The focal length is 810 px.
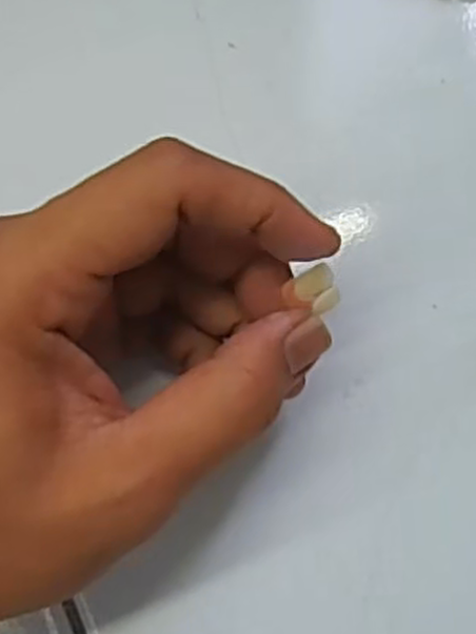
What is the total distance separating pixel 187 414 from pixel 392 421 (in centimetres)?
8.2

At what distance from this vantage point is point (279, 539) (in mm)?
250

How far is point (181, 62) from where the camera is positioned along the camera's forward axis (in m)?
0.274

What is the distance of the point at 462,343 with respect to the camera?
0.828 ft

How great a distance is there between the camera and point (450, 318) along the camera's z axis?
254 mm

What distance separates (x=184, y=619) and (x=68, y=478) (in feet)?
0.266

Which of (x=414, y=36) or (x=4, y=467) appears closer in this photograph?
(x=4, y=467)

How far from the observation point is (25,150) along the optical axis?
0.898ft

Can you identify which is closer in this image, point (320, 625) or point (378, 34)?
point (320, 625)

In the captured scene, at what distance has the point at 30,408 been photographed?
18.7cm

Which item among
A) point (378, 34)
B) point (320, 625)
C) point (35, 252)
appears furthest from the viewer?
point (378, 34)

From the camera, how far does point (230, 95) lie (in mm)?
271

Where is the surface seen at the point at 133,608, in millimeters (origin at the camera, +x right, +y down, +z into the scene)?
(-30, 85, 246)

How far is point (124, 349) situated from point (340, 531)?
8.5cm

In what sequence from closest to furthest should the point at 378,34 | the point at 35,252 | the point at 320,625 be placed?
1. the point at 35,252
2. the point at 320,625
3. the point at 378,34

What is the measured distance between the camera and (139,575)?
24.7 centimetres

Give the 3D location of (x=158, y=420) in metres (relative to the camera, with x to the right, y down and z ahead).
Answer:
(-0.018, 0.024, 0.196)

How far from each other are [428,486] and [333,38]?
0.497 feet

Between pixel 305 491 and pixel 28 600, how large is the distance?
91 millimetres

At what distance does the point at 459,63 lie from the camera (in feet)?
0.869

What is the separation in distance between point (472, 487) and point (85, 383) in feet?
0.405

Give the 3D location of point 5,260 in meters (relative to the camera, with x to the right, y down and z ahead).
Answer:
(-0.050, -0.013, 0.182)

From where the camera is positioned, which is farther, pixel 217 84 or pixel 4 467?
pixel 217 84
